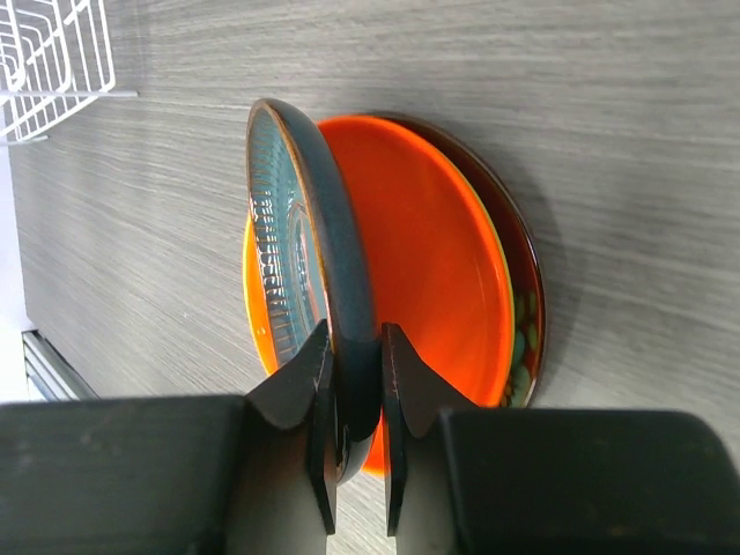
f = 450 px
[INFO] the orange plate @ (x=430, y=242) sideways distance from gripper: Right 1 inch.
